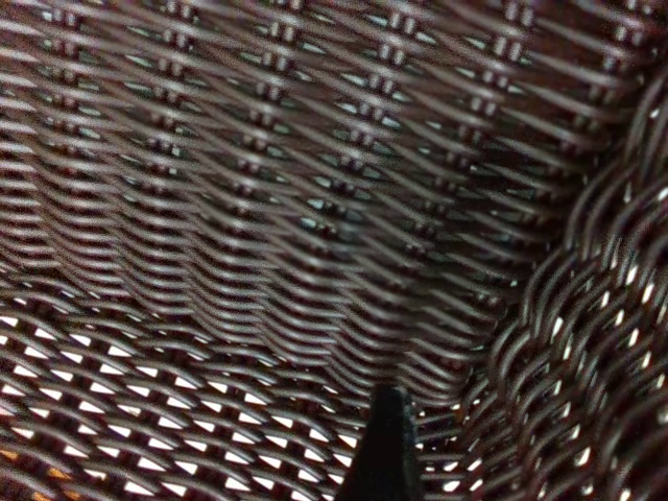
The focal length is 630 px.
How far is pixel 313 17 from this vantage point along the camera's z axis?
0.494 ft

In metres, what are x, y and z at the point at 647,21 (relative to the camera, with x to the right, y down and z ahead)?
(0.068, -0.050, 0.136)

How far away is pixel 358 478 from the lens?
3.61 inches

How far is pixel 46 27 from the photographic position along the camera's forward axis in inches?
6.58

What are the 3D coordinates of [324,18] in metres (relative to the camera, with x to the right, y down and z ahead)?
(-0.001, -0.056, 0.150)

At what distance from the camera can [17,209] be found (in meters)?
0.20

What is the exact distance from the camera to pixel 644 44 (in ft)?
0.45

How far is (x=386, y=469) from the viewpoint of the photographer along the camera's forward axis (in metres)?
0.09

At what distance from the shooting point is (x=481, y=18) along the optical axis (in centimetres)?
14.3

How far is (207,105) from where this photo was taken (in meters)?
0.17

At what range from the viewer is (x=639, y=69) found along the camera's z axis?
14.1 centimetres
